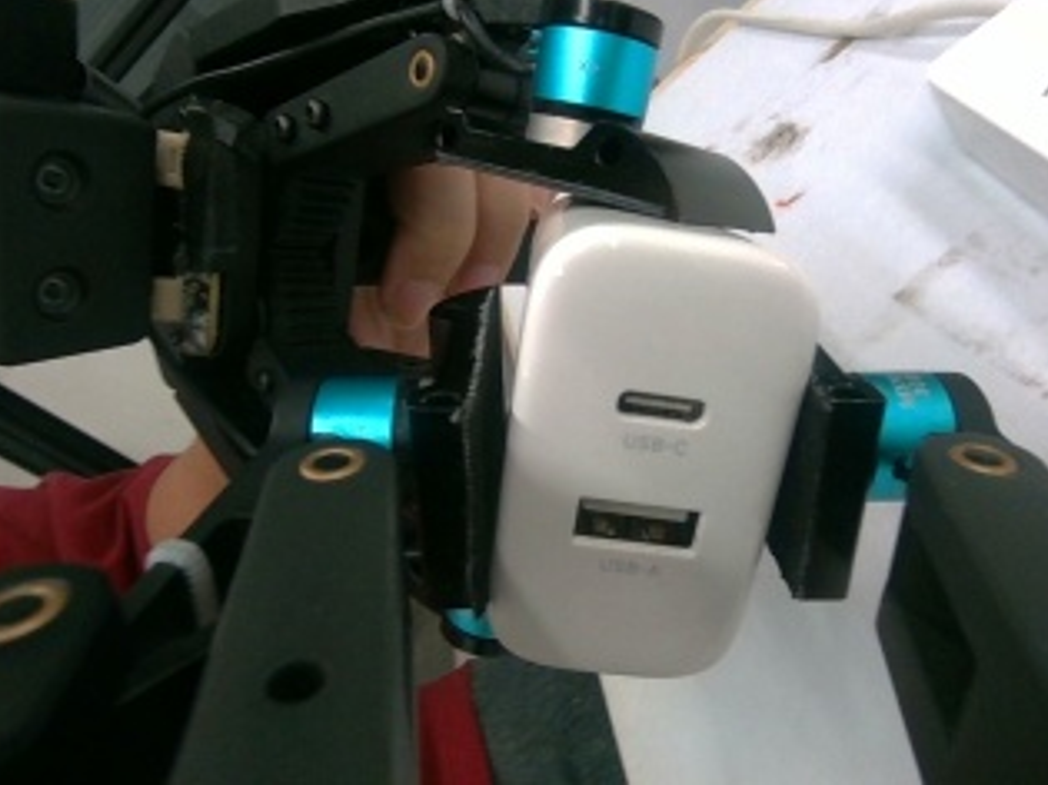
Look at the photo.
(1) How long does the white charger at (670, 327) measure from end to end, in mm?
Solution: 57 mm
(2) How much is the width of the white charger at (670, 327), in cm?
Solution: 3.3 cm
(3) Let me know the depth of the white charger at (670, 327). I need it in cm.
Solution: 8.2 cm
